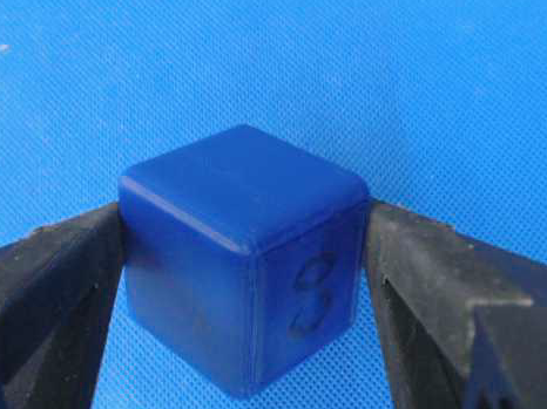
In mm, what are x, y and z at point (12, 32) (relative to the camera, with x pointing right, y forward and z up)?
(-77, 220, 51)

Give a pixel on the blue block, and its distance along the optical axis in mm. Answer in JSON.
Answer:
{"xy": [243, 270], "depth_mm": 128}

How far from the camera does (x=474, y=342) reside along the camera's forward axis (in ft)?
0.319

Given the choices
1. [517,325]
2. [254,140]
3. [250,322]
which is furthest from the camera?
[254,140]

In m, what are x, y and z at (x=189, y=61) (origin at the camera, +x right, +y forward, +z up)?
(-0.024, 0.218, 0.041)

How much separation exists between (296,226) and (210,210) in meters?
0.015

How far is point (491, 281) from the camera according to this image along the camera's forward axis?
0.333ft

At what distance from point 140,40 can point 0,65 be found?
0.041 meters

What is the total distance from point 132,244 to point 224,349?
0.091 ft

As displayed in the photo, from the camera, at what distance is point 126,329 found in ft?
0.650

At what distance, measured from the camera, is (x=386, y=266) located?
136 mm

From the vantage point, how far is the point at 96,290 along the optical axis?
0.136 meters

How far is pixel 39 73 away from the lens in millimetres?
217

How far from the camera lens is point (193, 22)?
0.220m

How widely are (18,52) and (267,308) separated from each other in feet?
0.420

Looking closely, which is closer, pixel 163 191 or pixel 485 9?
pixel 163 191

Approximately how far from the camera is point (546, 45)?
217 mm

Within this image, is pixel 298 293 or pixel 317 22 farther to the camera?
pixel 317 22
